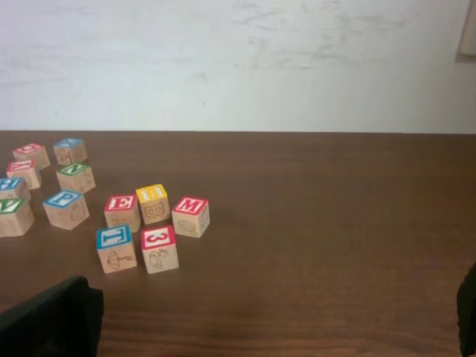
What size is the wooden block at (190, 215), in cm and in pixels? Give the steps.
Real size ~ 4.0 cm
Edges: (190, 197), (190, 235)
Size in pixels = 235 - 197 = 38 px
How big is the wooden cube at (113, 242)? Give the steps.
Real size ~ 4.0 cm
Edges: (111, 228), (119, 269)
Size in pixels = sqrt((119 - 111)**2 + (269 - 228)**2) = 42 px
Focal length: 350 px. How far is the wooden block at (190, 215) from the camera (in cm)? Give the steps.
Depth = focal length * real size / size in pixels = 350 * 4.0 / 38 = 36.8 cm
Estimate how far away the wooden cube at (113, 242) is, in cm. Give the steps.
Depth = focal length * real size / size in pixels = 350 * 4.0 / 42 = 33.3 cm
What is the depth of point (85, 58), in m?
0.569
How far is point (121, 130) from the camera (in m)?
0.633
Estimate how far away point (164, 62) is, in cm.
57.2
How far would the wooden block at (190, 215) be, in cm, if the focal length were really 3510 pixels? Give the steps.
Depth = focal length * real size / size in pixels = 3510 * 4.0 / 38 = 369.5 cm
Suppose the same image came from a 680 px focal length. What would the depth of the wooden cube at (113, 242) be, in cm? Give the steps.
Depth = focal length * real size / size in pixels = 680 * 4.0 / 42 = 64.8 cm
